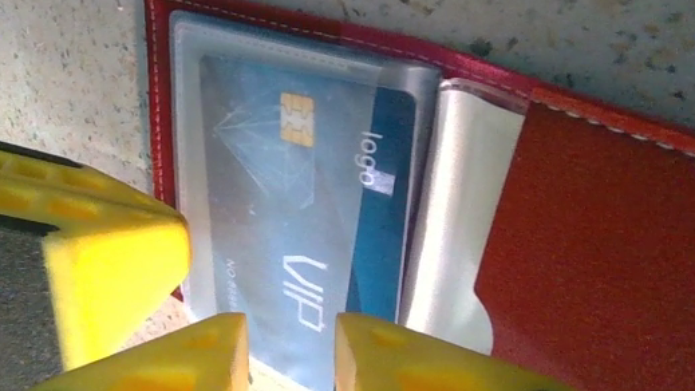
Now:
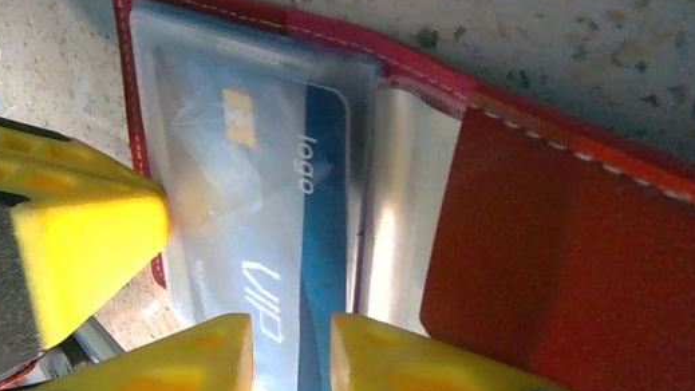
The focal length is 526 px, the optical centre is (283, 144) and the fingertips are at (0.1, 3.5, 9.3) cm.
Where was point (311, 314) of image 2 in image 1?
[359, 300]
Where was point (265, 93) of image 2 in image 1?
[330, 95]
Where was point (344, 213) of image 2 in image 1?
[403, 200]
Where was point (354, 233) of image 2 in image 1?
[409, 218]
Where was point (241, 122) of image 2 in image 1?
[299, 123]
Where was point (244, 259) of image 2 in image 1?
[286, 253]
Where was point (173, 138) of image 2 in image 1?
[214, 143]
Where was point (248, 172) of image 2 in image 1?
[301, 170]
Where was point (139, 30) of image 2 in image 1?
[186, 39]
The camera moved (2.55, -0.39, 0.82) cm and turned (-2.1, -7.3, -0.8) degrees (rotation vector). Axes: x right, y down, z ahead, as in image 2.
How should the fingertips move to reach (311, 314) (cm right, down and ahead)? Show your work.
Same point in image 1: (359, 300)
Lens distortion: small
Without the rotation = (359, 300) rotated by (2.1, 7.3, 0.8) degrees = (426, 285)
Shift in x = 426 - 311 = 115 px
Pixels from centre = 426 - 283 = 143 px
Depth = (focal length * move right - pixels from centre * move ahead) / shift = (526 * 2.55 - 143 * 0.82) / 115 = (1341.3 - 117.26) / 115 = 1224.04 / 115 = 10.6 cm
Right of the camera = (x - centre x) * depth / focal length = (311 - 283) * 10.6 / 526 = 0.6 cm
Down from the camera = (y - centre y) * depth / focal length = (314 - 144) * 10.6 / 526 = 3.4 cm
From the fingertips = (right, down, depth) - fingertips = (0.6, 3.4, 10.6) - (0.1, 3.5, 9.3) = (0.5, -0.1, 1.3) cm
Would the fingertips close on that exact spot? maybe
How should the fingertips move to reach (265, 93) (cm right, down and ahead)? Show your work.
Same point in image 1: (330, 95)
Lens distortion: small
Without the rotation = (330, 95) rotated by (2.1, 7.3, 0.8) degrees = (400, 75)
Shift in x = 400 - 265 = 135 px
Pixels from centre = 400 - 283 = 117 px
Depth = (focal length * move right - pixels from centre * move ahead) / shift = (526 * 2.55 - 117 * 0.82) / 135 = (1341.3 - 95.94) / 135 = 1245.36 / 135 = 9.2 cm
Right of the camera = (x - centre x) * depth / focal length = (265 - 283) * 9.2 / 526 = -0.3 cm
Down from the camera = (y - centre y) * depth / focal length = (93 - 144) * 9.2 / 526 = -0.9 cm
From the fingertips = (right, down, depth) - fingertips = (-0.3, -0.9, 9.2) - (0.1, 3.5, 9.3) = (-0.4, -4.4, -0.1) cm
Would the fingertips close on that exact spot? no
